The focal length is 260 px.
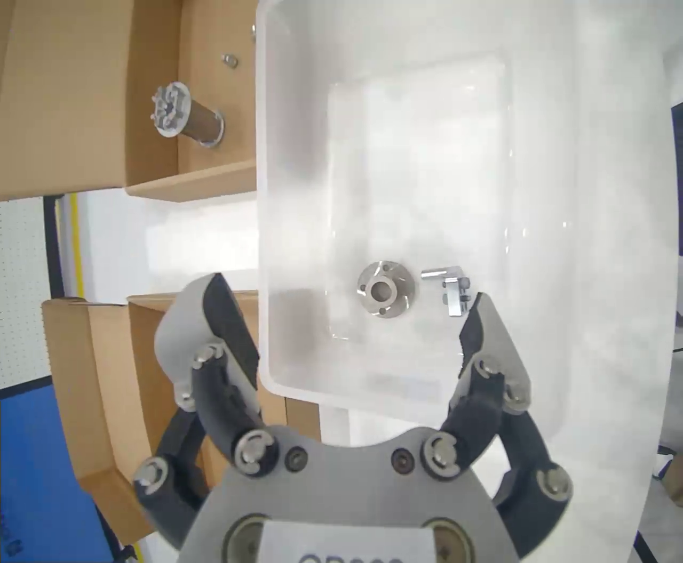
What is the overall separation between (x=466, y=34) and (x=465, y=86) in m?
0.046

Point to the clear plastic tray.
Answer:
(261, 214)

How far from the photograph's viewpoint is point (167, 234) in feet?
1.098

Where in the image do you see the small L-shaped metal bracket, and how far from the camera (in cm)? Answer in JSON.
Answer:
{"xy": [452, 290], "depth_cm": 20.9}

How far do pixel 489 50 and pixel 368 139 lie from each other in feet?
0.396

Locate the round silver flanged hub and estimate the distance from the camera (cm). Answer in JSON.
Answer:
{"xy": [381, 290], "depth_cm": 23.3}

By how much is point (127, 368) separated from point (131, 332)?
53 mm

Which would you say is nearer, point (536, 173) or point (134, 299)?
point (536, 173)

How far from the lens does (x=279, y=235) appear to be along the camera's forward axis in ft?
0.687

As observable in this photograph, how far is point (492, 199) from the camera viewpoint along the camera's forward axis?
20.8cm

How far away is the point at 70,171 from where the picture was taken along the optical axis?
267 mm

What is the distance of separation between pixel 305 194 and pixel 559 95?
0.224m

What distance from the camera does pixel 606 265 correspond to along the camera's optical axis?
0.183m

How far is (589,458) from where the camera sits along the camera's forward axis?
194 mm

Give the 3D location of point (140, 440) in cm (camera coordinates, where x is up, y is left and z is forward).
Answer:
(-21.0, 26.1, 32.3)

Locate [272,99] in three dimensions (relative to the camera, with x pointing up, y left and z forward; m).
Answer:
(0.149, 0.052, 0.202)

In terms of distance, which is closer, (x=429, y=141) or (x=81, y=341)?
(x=429, y=141)

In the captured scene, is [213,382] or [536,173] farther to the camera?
[536,173]

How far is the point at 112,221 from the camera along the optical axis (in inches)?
14.97

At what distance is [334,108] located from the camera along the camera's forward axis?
0.248 meters
